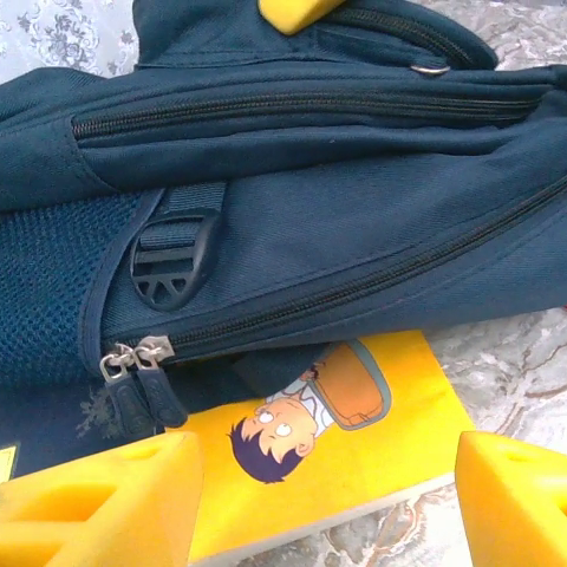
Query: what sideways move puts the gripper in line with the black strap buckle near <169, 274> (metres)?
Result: Left 0.057 m.
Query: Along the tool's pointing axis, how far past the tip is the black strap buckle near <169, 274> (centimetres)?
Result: 8.2 cm.
